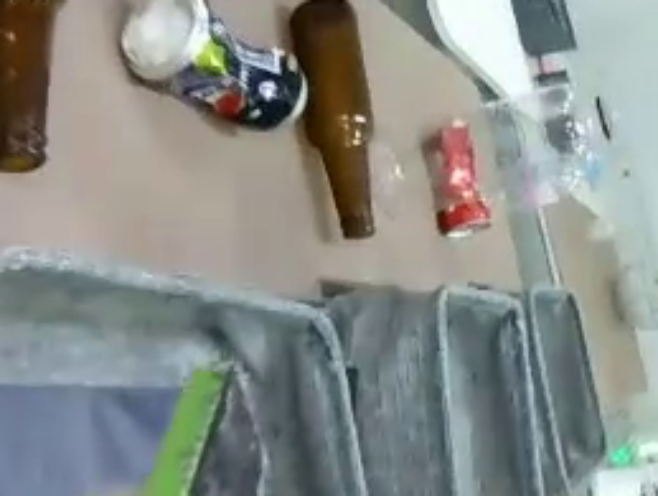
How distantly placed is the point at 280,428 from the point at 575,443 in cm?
71.3

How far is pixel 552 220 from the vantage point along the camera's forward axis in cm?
218.8

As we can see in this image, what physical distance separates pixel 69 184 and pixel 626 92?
11.413 ft

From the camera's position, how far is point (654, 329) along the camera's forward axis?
3.155m

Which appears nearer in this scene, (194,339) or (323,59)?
(194,339)

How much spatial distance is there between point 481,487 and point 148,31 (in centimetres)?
51.2

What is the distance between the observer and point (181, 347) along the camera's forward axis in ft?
1.579

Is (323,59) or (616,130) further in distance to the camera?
(616,130)

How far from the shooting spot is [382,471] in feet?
1.807

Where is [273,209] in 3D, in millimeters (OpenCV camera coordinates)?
(-39, -26, 642)

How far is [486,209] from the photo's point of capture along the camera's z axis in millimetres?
1009

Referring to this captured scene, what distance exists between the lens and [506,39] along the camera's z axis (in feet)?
5.492

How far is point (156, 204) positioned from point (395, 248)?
368mm

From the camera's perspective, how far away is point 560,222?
2270mm

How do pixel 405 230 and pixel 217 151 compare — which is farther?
pixel 405 230

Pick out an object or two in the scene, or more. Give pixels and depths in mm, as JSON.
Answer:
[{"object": "dented red can", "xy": [458, 179], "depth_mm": 996}]

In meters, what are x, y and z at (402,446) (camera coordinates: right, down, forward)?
(0.042, 0.120, 0.550)

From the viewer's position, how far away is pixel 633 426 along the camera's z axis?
103.46 inches
